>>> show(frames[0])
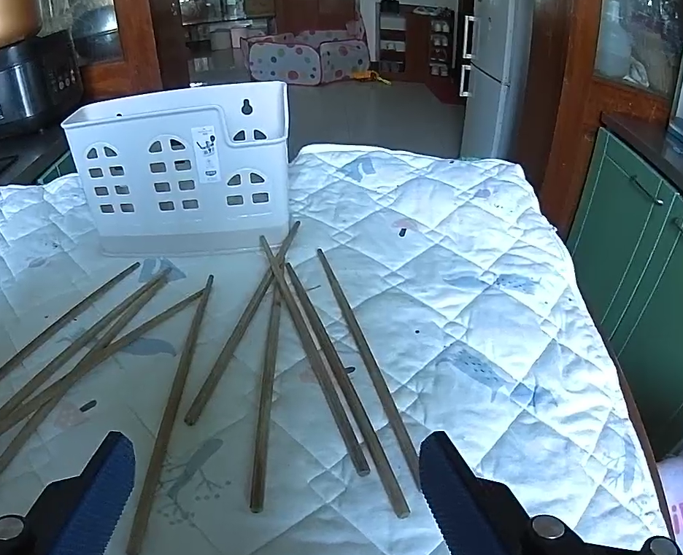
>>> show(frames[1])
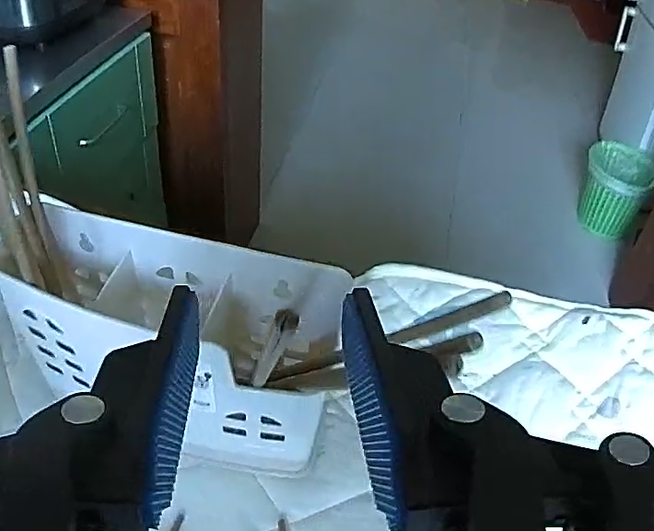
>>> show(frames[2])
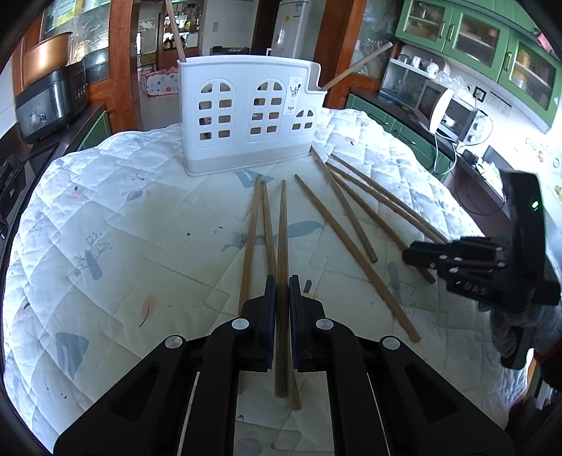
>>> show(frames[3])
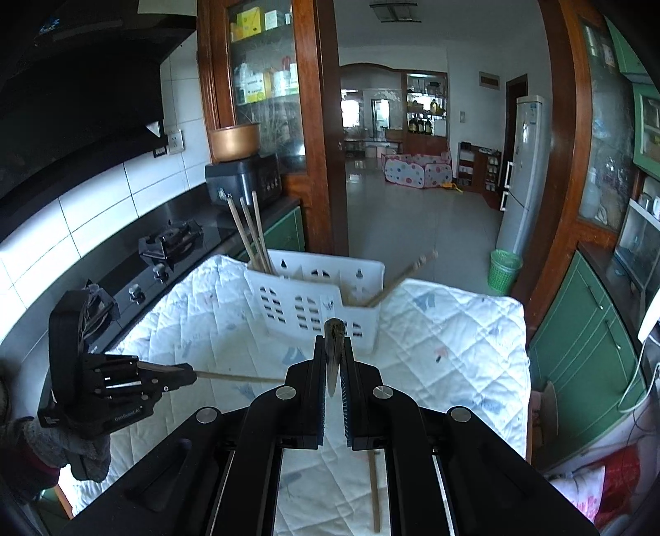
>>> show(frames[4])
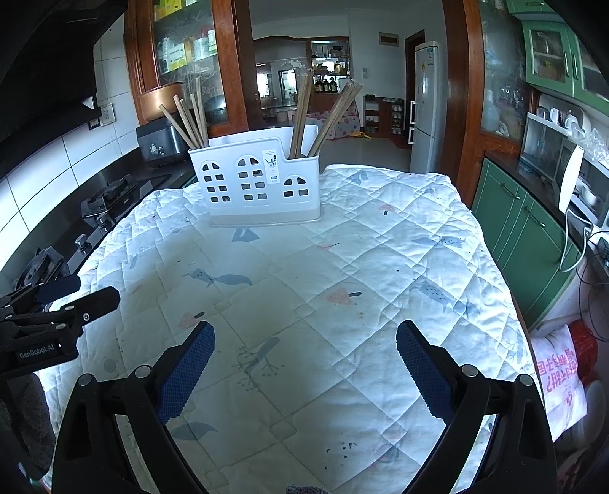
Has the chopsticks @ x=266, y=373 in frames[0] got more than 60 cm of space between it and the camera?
No
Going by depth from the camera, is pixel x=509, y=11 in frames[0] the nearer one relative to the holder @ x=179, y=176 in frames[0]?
No
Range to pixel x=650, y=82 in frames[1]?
About 165.9 cm.
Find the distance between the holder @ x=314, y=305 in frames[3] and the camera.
It's roughly 35.0 cm from the lens.
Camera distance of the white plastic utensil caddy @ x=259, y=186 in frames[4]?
Roughly 33.2 cm.
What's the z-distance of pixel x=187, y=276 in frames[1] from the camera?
I'd say 31.7 cm.
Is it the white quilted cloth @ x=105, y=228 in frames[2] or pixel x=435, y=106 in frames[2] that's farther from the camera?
Pixel x=435, y=106 in frames[2] is farther.
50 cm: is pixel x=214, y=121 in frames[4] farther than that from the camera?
Yes
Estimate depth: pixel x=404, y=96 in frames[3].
I'd estimate 363.2 cm.
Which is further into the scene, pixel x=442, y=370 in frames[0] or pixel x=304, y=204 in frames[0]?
Pixel x=304, y=204 in frames[0], by depth.
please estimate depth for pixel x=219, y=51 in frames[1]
Somewhere near 103.9 cm.
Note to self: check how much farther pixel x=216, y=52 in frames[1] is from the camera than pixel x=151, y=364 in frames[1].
Pixel x=216, y=52 in frames[1] is farther by 94.6 cm.
